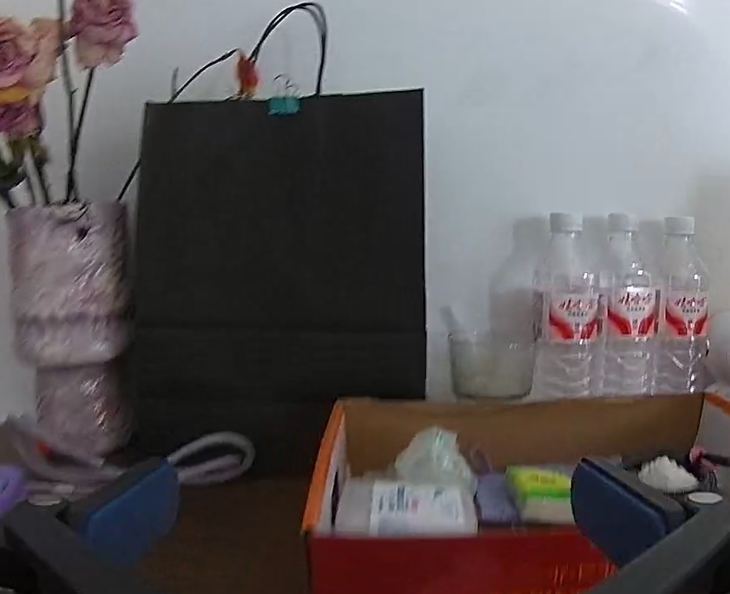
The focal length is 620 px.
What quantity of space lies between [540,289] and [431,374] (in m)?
0.138

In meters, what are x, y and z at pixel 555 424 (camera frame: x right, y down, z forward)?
(0.160, 0.107, 0.493)

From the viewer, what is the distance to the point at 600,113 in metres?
0.598

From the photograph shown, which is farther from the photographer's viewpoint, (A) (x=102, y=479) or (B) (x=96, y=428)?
(B) (x=96, y=428)

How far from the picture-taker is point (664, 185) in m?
0.605

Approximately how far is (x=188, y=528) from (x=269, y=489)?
9.0 cm

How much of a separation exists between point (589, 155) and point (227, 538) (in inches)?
19.67

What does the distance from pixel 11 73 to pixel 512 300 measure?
0.511 m

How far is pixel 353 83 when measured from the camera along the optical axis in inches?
23.65

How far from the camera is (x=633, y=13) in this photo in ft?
1.916

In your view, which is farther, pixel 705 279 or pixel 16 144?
pixel 705 279

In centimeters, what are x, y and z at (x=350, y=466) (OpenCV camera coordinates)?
(-1.3, 14.0, 50.0)

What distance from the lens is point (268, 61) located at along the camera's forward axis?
597 millimetres

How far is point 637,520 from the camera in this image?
0.327ft

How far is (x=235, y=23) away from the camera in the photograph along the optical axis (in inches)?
23.43

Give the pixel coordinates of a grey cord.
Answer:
(213, 458)

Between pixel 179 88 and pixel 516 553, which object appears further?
pixel 179 88

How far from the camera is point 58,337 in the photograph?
51.4cm
